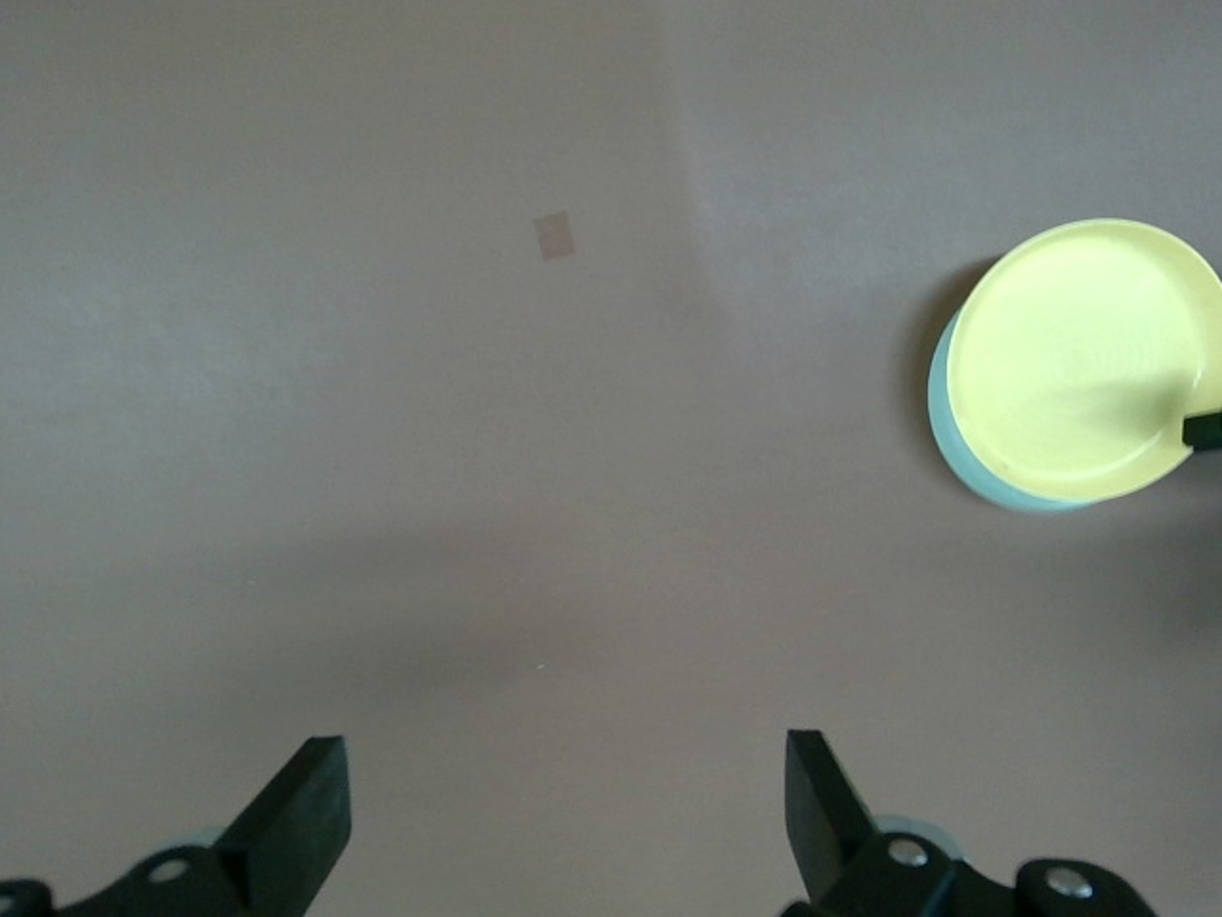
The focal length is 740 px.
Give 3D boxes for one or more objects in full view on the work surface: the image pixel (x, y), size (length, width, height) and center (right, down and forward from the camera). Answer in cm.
light blue plate: [970, 470], [16.6, 6.0, 2.4], [26.6, -1.5, 52.0] cm

